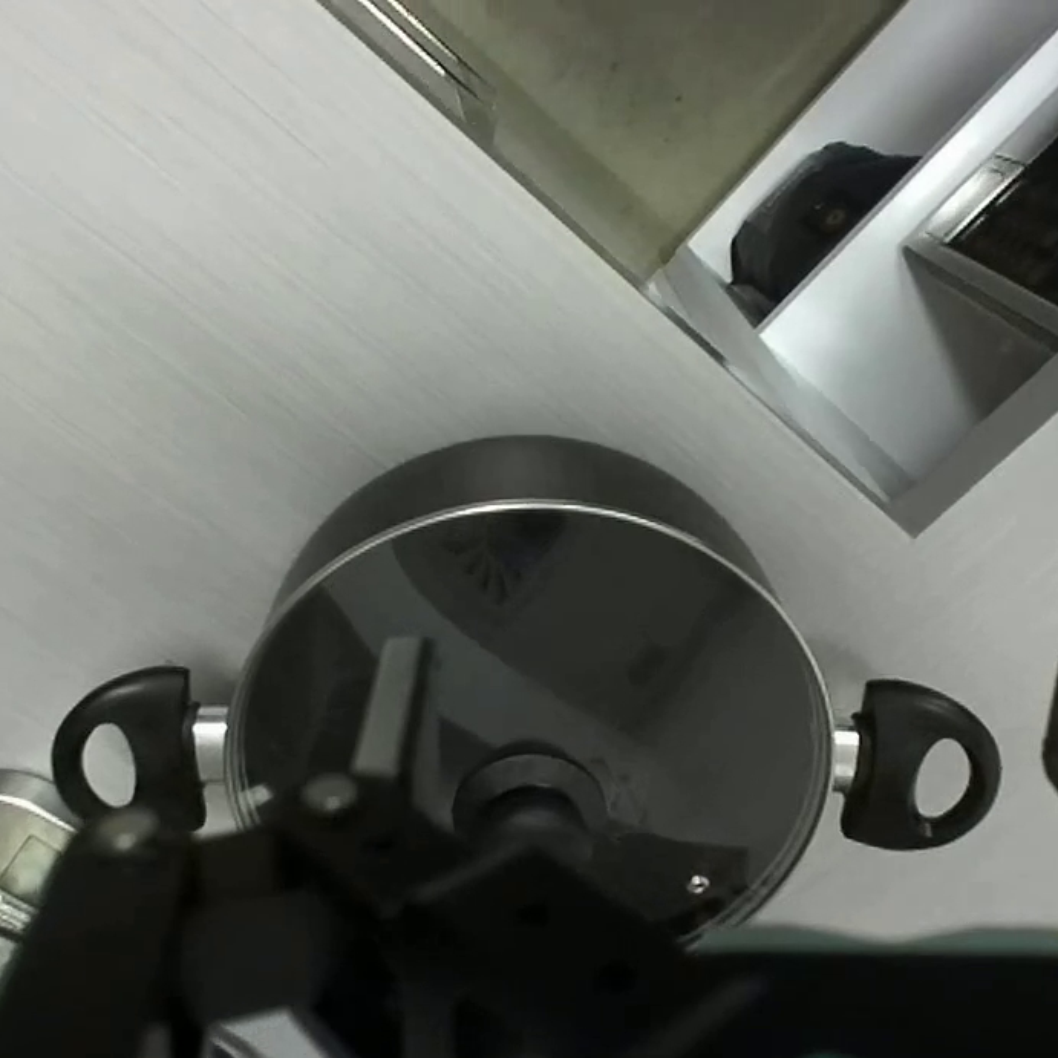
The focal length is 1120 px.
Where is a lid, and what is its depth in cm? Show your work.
Location: (625, 740)
Opposite edges: (273, 623), (825, 772)
Span in the image = sqrt((825 - 273)^2 + (772 - 623)^2) = 572 px
Real span: about 23.3 cm
Distance = focal length * real span / span in the image = 1120 * 23.3 / 572 = 45.6 cm
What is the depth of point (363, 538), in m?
0.427
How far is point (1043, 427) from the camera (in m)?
0.520
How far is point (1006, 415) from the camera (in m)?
0.546
